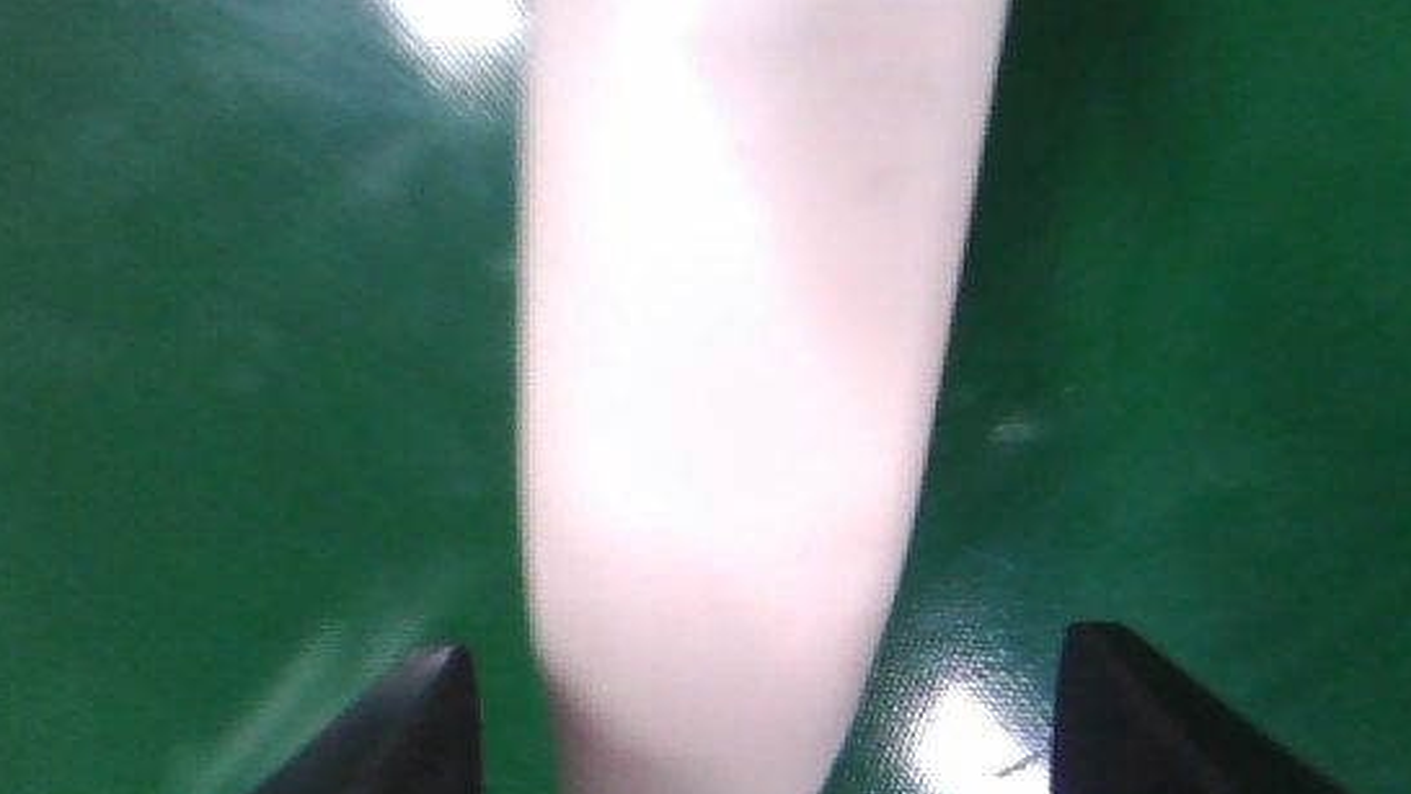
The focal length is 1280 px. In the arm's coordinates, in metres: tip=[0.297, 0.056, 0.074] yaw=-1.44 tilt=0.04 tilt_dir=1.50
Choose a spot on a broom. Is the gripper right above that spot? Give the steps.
Broom: at (727, 350)
Where the gripper would land: (759, 688)
Error right in the image ≈ -0.003 m
Error up in the image ≈ 0.036 m
Image right, in the arm's axes = (cos(yaw), sin(yaw)) = (cos(-1.44), sin(-1.44)) = (0.130, -0.991)
Image up, in the arm's axes = (-sin(yaw), cos(yaw)) = (0.991, 0.130)
Move = error right · image right + error up · image up = -0.003 · (0.130, -0.991) + 0.036 · (0.991, 0.130) = (0.035, 0.008) m
Target = tip + move = (0.297, 0.056) + (0.035, 0.008) = (0.332, 0.064) m
Length of the move = √(0.035² + 0.008²) = 0.036 m
Lined up (within 0.02 m)? 0.036 ≥ 0.02, so no
